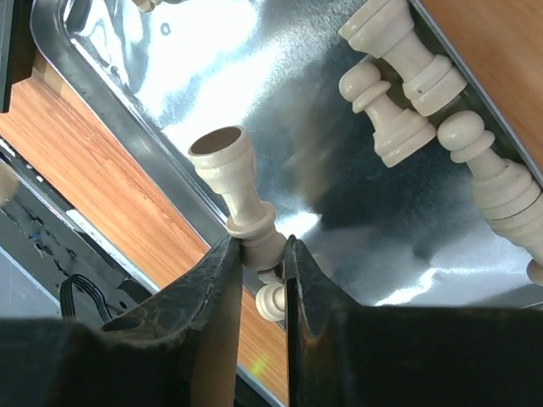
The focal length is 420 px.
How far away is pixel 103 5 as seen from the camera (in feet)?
0.504

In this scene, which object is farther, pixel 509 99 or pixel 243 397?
pixel 243 397

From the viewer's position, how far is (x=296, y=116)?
139 millimetres

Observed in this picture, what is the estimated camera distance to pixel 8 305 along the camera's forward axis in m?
0.403

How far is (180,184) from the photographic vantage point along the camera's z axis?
182mm

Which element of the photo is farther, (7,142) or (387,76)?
(7,142)

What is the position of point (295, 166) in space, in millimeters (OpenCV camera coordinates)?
(9, -13, 151)

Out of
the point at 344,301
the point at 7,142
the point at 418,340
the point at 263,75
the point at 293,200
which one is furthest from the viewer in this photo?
the point at 7,142

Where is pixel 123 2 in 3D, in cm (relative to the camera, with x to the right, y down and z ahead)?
(-5.2, -7.1, 14.9)

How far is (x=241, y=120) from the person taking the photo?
0.152 m

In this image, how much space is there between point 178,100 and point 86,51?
47 mm

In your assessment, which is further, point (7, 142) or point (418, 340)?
point (7, 142)

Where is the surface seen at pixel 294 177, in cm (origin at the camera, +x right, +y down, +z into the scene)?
(0.8, -0.9, 15.4)

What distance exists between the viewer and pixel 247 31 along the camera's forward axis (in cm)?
13.1

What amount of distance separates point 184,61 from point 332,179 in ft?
0.219

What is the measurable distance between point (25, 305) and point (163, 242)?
23.6 cm

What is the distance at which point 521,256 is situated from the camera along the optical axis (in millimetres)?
126

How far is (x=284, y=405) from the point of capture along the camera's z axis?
0.248 m

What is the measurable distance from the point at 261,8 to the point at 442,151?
0.068m

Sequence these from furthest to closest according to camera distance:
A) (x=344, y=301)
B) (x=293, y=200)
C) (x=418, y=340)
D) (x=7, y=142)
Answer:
(x=7, y=142) > (x=293, y=200) > (x=344, y=301) > (x=418, y=340)

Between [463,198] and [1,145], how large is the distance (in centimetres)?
25.7

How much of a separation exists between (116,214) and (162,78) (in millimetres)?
97

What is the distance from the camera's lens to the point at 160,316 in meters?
0.079
